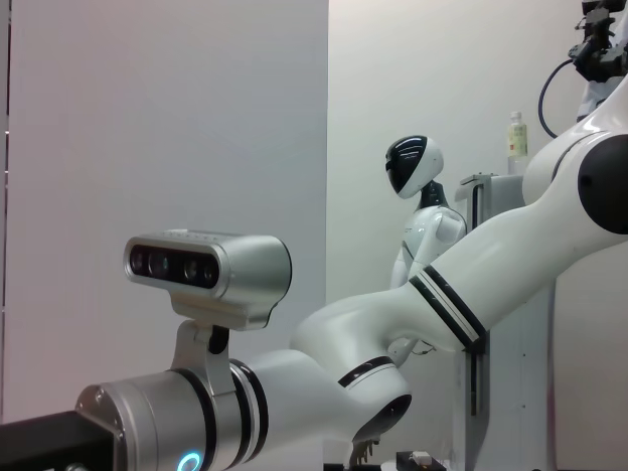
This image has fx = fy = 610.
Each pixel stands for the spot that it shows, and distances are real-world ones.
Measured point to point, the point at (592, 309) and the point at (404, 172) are 117 centimeters apart.
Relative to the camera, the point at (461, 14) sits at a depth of 258 centimeters.
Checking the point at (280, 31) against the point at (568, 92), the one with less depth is the point at (280, 31).
